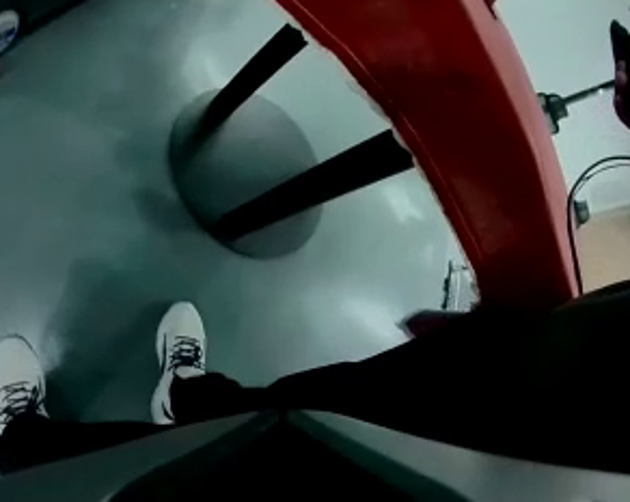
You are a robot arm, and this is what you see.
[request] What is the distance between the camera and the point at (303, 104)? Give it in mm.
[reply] 1167 millimeters.
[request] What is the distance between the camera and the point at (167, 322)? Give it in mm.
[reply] 637 millimeters.
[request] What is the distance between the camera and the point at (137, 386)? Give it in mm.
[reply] 606 millimeters.
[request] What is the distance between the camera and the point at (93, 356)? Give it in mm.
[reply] 557 millimeters.
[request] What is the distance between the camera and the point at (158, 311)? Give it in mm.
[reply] 674 millimeters.
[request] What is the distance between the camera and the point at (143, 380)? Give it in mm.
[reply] 619 millimeters.
